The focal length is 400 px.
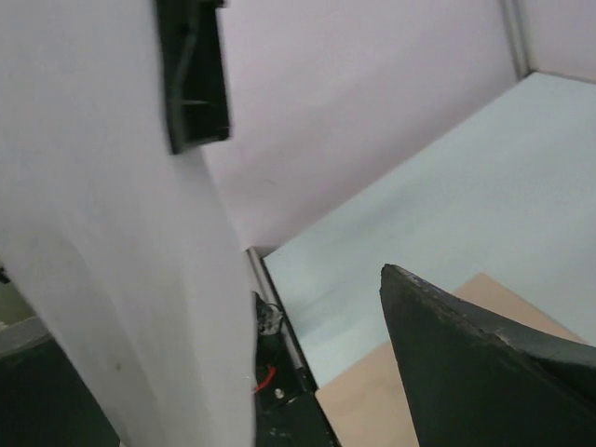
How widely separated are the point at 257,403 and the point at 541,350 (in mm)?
629

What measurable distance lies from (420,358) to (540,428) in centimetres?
4.7

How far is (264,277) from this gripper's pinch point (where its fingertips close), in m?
0.714

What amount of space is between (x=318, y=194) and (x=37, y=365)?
0.878 meters

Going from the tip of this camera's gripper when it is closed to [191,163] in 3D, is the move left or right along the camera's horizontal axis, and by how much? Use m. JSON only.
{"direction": "left", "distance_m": 0.039}

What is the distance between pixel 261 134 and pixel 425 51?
37.8 cm

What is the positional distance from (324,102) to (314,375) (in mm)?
529

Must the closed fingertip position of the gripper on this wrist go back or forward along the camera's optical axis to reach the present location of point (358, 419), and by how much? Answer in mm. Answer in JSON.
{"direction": "forward", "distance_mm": 397}

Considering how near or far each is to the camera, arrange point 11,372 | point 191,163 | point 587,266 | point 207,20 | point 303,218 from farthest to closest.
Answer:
1. point 303,218
2. point 587,266
3. point 207,20
4. point 191,163
5. point 11,372

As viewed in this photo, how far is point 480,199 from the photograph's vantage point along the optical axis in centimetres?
71.6

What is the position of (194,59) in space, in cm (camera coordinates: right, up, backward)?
(-6.1, 9.7, -23.1)

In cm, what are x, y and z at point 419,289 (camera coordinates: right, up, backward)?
(3.4, -1.9, -11.6)

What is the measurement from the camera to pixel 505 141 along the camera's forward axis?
78.6 cm

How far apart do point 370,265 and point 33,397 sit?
2.250 ft

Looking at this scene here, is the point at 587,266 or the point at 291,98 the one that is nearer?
the point at 587,266

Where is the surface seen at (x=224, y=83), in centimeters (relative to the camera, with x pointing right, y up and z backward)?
(-4.7, 9.0, -25.4)

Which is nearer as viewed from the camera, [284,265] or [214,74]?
[214,74]

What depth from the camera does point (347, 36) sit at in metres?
0.780

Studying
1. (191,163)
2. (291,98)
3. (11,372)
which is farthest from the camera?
(291,98)

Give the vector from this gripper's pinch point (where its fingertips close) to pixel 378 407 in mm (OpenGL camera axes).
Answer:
(120, -230, -396)

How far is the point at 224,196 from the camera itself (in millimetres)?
870

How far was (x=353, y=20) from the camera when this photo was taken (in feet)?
2.522

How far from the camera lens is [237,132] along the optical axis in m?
0.807

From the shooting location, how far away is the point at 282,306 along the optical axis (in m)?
0.767

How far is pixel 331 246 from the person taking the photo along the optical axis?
821 mm

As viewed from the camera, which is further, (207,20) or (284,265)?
(284,265)

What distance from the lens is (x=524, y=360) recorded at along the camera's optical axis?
0.226ft
